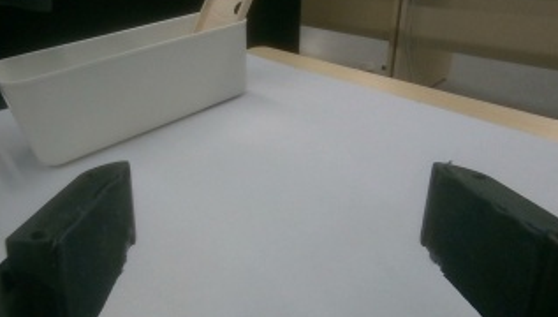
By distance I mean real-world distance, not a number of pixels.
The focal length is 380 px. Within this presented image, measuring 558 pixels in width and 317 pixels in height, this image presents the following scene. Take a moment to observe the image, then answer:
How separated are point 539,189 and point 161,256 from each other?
0.976 ft

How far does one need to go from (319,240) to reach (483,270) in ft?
0.64

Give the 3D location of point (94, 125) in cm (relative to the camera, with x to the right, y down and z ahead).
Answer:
(-18.6, -3.3, 37.0)

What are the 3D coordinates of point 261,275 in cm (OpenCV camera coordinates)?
(-1.2, 7.7, 25.1)

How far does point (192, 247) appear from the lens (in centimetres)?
27.2

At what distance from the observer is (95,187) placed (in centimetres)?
7.5

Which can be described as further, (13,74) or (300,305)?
(13,74)

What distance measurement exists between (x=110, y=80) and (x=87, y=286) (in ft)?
1.11

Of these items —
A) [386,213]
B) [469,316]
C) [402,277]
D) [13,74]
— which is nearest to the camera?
[469,316]

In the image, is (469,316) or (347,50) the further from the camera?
(347,50)

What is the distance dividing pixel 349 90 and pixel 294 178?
0.681 feet

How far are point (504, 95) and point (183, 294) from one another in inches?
87.51

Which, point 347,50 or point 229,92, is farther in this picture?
point 347,50

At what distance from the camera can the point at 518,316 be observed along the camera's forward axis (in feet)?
0.25

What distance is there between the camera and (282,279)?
24.8 cm

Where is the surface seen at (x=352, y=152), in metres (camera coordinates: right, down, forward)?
(0.070, -0.006, 0.376)

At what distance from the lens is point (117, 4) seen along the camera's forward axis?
0.89 metres

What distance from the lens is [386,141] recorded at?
1.286 ft

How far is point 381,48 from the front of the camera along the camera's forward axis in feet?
7.05

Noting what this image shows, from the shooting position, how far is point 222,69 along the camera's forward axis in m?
0.45

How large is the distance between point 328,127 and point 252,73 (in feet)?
0.65

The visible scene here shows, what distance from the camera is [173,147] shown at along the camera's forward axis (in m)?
0.39

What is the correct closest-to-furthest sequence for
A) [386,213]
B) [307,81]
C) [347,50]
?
[386,213], [307,81], [347,50]
